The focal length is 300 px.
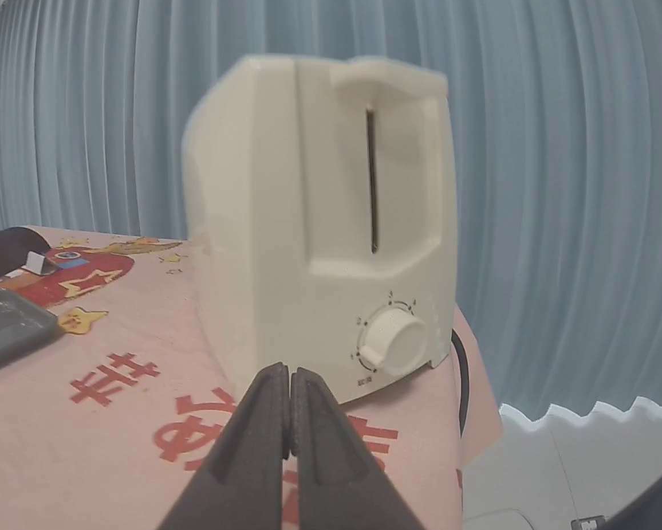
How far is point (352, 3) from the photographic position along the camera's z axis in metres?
0.721

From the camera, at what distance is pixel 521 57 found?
650 millimetres

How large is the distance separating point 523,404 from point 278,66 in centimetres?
130.2

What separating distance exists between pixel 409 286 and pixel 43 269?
44.6 cm

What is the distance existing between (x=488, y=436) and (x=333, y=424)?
37.9 centimetres

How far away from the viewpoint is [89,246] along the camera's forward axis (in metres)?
0.453

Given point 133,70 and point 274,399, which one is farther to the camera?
point 133,70

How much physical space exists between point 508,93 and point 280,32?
73.8 cm

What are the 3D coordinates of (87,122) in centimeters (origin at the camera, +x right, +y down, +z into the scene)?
(-124.3, -69.5, 109.9)

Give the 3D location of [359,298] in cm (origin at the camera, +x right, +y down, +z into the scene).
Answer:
(1.2, 1.4, 12.8)

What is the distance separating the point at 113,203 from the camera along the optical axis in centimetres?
117.5

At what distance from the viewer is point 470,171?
80.5 centimetres

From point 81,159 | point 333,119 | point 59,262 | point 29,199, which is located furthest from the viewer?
point 29,199

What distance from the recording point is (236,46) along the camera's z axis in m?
0.821

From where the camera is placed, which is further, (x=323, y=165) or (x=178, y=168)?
(x=178, y=168)

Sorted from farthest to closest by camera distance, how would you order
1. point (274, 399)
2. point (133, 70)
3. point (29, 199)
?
point (29, 199) > point (133, 70) > point (274, 399)

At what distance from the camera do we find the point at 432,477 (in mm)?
113

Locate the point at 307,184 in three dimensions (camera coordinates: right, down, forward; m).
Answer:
(-0.009, -0.030, 0.107)

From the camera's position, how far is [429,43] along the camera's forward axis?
0.714m

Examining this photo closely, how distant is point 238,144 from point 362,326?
9.2 centimetres

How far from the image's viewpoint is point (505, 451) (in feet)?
2.852

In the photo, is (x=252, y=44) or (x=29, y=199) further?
(x=29, y=199)

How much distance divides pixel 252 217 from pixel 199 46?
3.996ft
